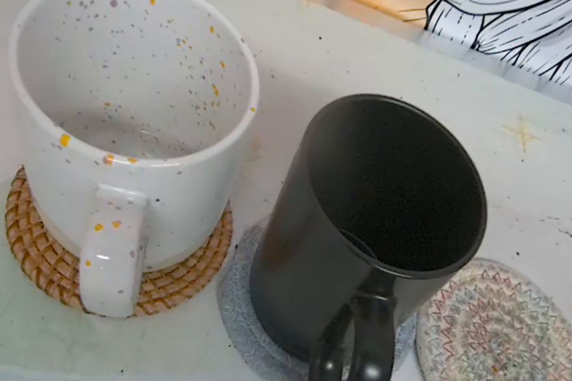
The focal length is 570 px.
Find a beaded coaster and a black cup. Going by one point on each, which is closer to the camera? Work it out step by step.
Beaded coaster: pixel (494, 331), depth ≈ 32.9 cm
Black cup: pixel (358, 253), depth ≈ 20.5 cm
Depths: 20.5 < 32.9
Closer to the camera: black cup
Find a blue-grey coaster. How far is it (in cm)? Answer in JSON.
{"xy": [261, 353], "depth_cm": 28.2}
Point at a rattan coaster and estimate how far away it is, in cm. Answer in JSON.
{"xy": [170, 285], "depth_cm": 27.9}
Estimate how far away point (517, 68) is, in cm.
49.3
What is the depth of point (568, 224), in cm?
40.2
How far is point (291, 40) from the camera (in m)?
0.396
